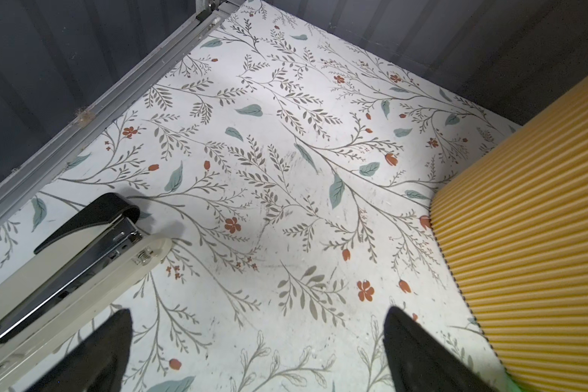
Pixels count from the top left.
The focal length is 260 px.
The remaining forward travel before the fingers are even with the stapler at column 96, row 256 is 0.075 metres.
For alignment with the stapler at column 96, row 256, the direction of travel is left.
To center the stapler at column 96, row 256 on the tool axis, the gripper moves 0.110 metres left and 0.038 metres down.
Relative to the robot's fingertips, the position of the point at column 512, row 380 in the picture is lower.
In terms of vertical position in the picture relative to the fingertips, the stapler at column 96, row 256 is further up.
